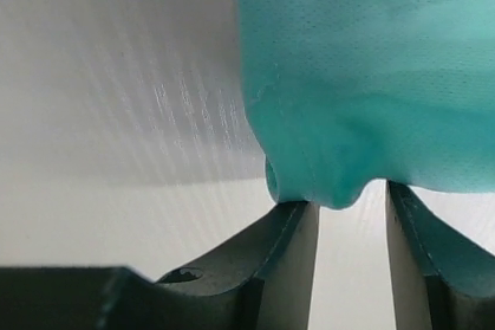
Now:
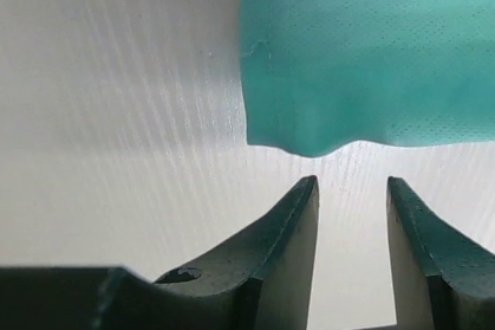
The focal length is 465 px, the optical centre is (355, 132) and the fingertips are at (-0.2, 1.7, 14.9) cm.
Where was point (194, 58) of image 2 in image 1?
[190, 97]
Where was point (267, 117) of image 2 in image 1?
[277, 158]
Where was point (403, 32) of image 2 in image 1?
[436, 69]
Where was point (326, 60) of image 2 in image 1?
[345, 98]
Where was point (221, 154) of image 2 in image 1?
[225, 189]
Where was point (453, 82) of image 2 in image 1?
[490, 119]
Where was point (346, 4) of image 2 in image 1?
[368, 38]
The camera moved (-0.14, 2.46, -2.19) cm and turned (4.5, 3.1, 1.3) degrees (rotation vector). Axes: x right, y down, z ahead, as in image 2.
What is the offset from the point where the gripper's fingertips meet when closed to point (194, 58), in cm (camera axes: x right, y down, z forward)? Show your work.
Same point in image 1: (190, 97)
Lens distortion: small
With the camera's turn undone = (190, 97) rotated by (-4.5, -3.1, -1.3) degrees = (161, 137)
Disparity in y = 137 - 58 = 79 px
Pixels from centre = 137 - 132 = 5 px
Depth = (focal length * move down - pixels from centre * move ahead) / disparity = (465 * 2.46 - 5 * (-2.19)) / 79 = (1143.9 - (-10.95)) / 79 = 1154.85 / 79 = 14.6 cm
Right of the camera = (x - centre x) * depth / focal length = (194 - 355) * 14.6 / 465 = -5.1 cm
Down from the camera = (y - centre y) * depth / focal length = (58 - 132) * 14.6 / 465 = -2.3 cm
From the fingertips = (right, down, depth) - fingertips = (-5.1, -2.3, 14.6) - (-0.2, 1.7, 14.9) = (-4.9, -4.0, -0.3) cm
Between the fingers? no
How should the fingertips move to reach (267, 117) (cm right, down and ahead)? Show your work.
Same point in image 1: (277, 158)
Lens distortion: small
With the camera's turn undone = (277, 158) rotated by (-4.5, -3.1, -1.3) degrees = (251, 197)
Disparity in y = 197 - 117 = 80 px
Pixels from centre = 197 - 132 = 65 px
Depth = (focal length * move down - pixels from centre * move ahead) / disparity = (465 * 2.46 - 65 * (-2.19)) / 80 = (1143.9 - (-142.35)) / 80 = 1286.25 / 80 = 16.1 cm
Right of the camera = (x - centre x) * depth / focal length = (267 - 355) * 16.1 / 465 = -3.0 cm
Down from the camera = (y - centre y) * depth / focal length = (117 - 132) * 16.1 / 465 = -0.5 cm
From the fingertips = (right, down, depth) - fingertips = (-3.0, -0.5, 16.1) - (-0.2, 1.7, 14.9) = (-2.8, -2.2, 1.2) cm
Between the fingers? no
